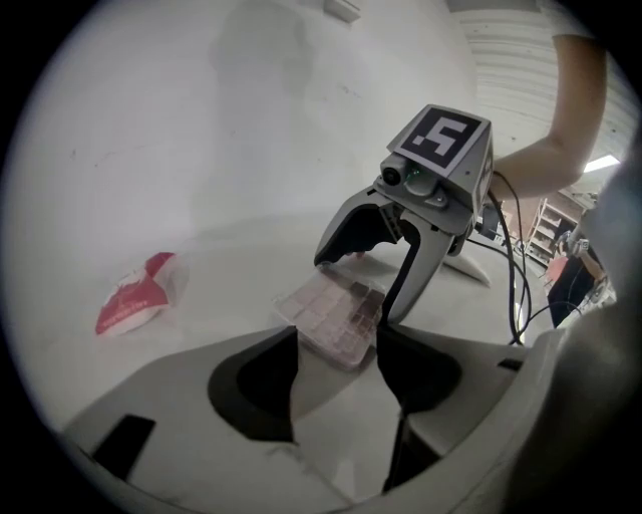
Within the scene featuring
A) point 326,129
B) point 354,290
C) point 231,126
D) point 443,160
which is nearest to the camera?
point 443,160

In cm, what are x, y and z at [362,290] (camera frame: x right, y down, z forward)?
(3.5, 3.6, 14.3)

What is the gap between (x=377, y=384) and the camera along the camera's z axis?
0.290 ft

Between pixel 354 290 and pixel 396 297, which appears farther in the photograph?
pixel 354 290

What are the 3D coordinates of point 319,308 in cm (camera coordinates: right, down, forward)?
(-0.6, 4.6, 12.2)

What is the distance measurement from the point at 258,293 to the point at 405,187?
0.548 feet

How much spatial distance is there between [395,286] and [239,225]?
0.882 ft

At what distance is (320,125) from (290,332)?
38.1cm

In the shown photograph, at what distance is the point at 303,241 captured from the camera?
0.743ft

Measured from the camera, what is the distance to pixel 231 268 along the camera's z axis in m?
0.153

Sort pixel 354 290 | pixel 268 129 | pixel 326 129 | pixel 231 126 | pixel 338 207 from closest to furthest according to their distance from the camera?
pixel 354 290, pixel 231 126, pixel 268 129, pixel 326 129, pixel 338 207

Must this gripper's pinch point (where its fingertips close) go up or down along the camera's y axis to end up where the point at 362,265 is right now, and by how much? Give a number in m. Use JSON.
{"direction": "up", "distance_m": 0.038}

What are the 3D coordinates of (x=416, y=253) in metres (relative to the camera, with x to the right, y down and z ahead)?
(0.068, 0.000, 0.103)

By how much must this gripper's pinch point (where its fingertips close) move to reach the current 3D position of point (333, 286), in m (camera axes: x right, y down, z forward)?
(-0.001, -0.021, 0.036)

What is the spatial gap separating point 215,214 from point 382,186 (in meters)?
0.276

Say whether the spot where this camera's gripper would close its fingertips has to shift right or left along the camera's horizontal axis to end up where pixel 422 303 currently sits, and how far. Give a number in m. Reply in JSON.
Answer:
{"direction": "right", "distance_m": 0.097}

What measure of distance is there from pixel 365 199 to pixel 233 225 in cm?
23.6

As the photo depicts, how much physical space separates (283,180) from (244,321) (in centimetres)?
27.5

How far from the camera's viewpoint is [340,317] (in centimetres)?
11.6

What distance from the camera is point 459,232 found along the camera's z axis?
0.091m

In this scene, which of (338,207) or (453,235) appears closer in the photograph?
(453,235)

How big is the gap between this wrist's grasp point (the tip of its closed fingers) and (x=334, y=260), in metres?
0.079

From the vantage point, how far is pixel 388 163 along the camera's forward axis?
0.388 feet

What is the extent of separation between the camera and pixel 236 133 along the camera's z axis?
19.5 centimetres

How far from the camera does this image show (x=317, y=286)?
144mm

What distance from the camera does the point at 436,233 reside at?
0.333ft

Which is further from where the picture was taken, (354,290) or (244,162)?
(244,162)
